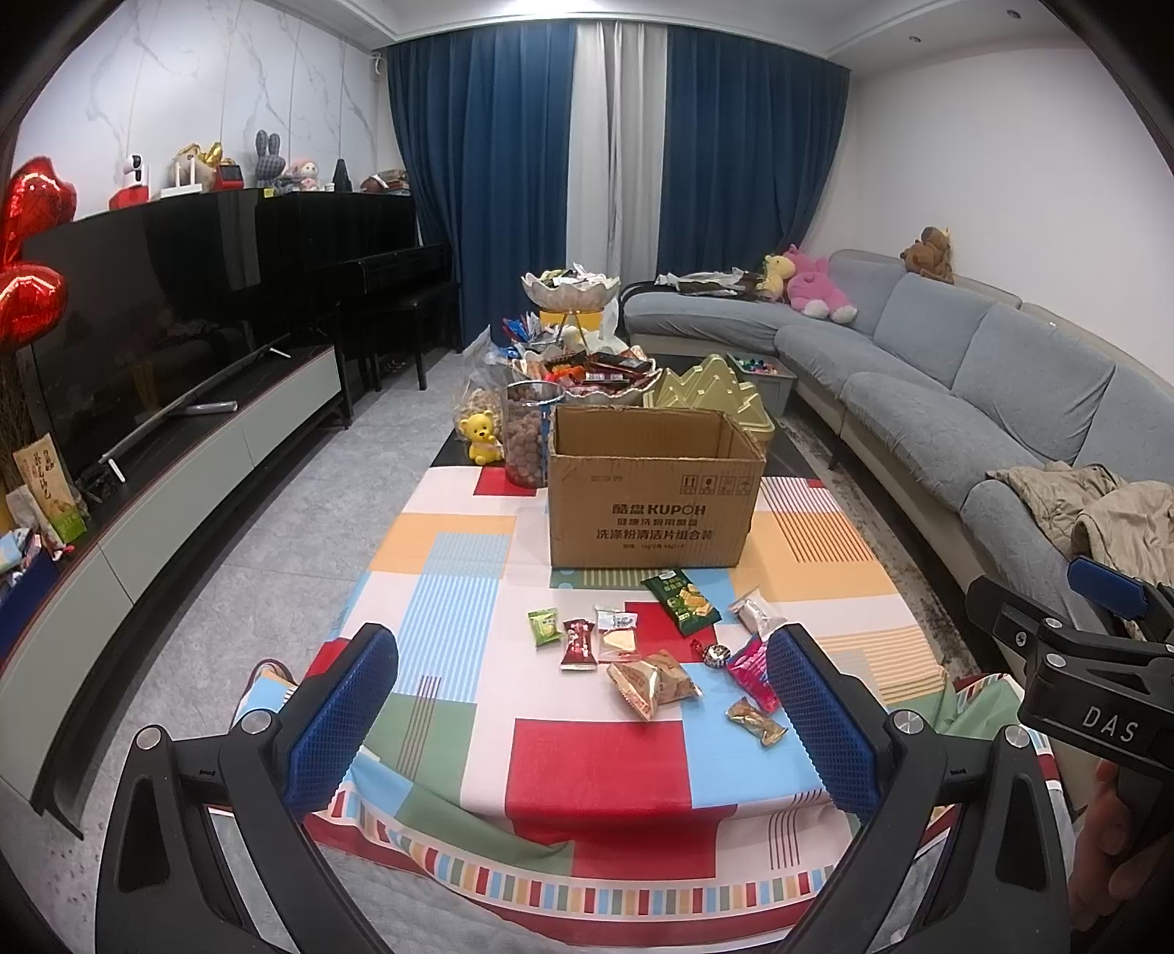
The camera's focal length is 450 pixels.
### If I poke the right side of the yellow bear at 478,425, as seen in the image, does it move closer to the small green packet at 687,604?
no

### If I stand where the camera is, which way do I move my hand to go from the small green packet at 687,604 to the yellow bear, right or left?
left

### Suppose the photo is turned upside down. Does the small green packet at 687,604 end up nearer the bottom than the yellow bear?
no

